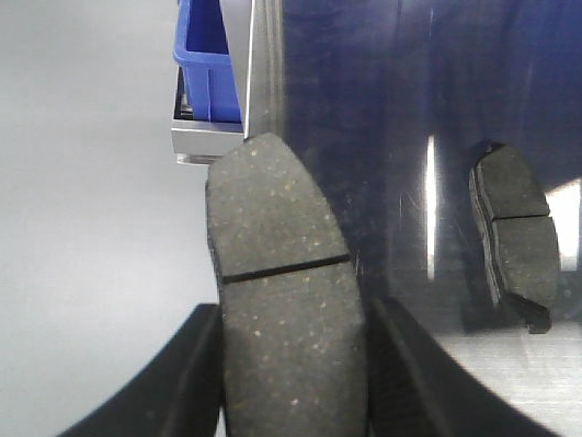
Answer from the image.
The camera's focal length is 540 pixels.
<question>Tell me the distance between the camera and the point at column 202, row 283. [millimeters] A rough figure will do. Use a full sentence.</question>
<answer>Seen from the camera, the point at column 202, row 283 lies at a depth of 1129 millimetres.</answer>
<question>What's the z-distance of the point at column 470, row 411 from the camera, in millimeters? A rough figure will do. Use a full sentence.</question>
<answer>The camera sees the point at column 470, row 411 at a depth of 77 millimetres.</answer>
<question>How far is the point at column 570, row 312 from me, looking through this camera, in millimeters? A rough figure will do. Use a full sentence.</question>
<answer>The z-distance from the camera to the point at column 570, row 312 is 293 millimetres.</answer>
